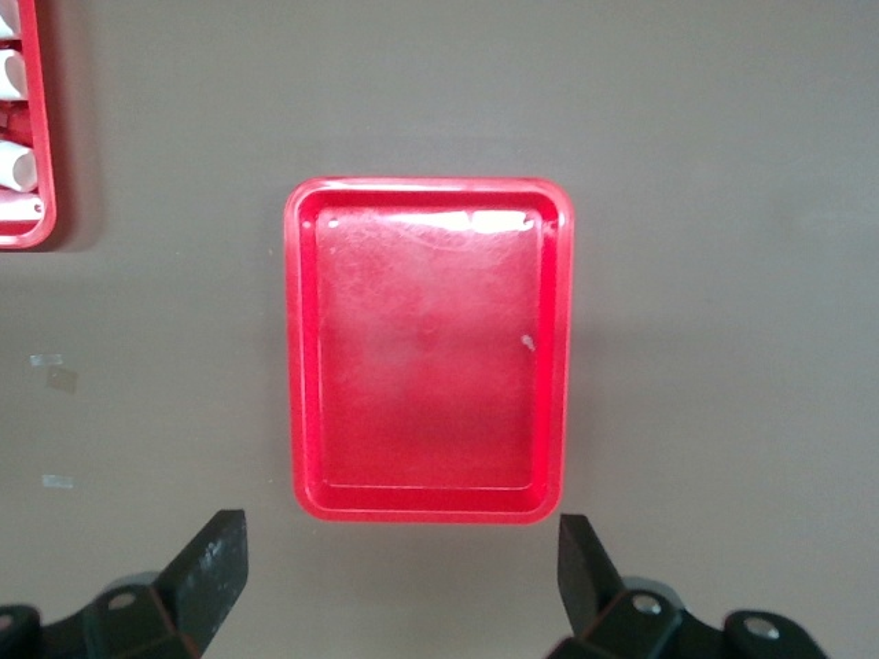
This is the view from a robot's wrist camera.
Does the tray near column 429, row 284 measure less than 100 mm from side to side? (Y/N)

N

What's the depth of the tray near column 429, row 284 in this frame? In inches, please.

Roughly 20.5 in from the viewpoint.

